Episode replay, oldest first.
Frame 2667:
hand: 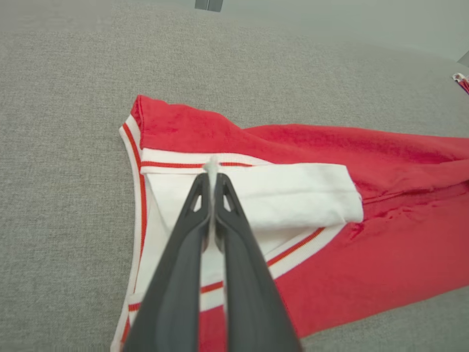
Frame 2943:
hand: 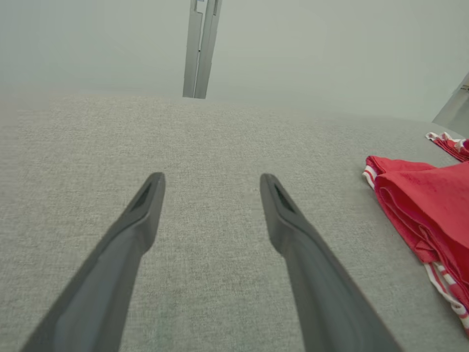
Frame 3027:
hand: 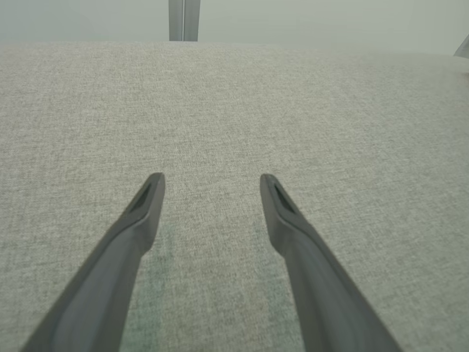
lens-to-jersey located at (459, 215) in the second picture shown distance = 23.8 cm
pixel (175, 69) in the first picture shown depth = 23.8 cm
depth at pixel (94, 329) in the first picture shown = 12.5 cm
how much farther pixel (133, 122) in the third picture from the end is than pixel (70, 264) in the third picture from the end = 4.4 cm
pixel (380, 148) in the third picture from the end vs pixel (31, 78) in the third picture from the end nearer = Pixel (31, 78) in the third picture from the end
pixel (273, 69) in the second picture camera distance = 71.9 cm
